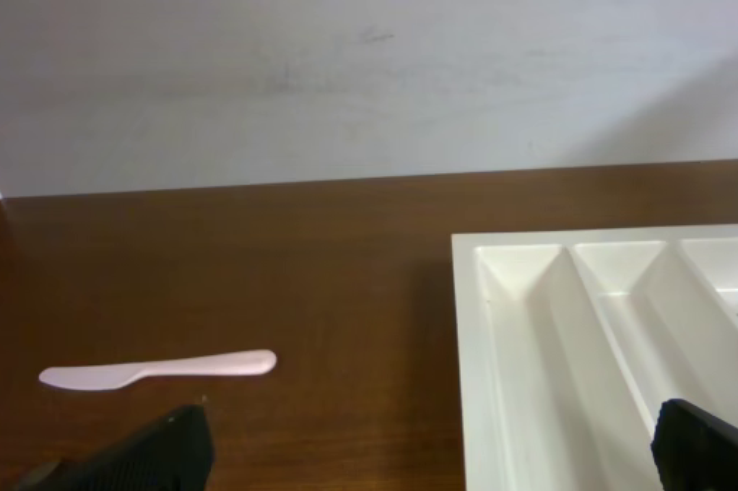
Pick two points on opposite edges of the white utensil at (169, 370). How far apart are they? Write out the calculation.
Actual size ≈ 17.0 cm
Opposite edges: (42, 381), (274, 362)
Size in the image = sqrt((274 - 42)^2 + (381 - 362)^2) = 233 px
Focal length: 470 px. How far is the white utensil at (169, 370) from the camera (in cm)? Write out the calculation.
Distance = focal length * actual size / size in the image = 470 * 17.0 / 233 = 34.3 cm
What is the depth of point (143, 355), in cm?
35.5
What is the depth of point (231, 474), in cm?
27.1
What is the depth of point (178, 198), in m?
0.589
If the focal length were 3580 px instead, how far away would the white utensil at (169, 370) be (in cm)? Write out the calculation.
Distance = focal length * actual size / size in the image = 3580 * 17.0 / 233 = 261.2 cm
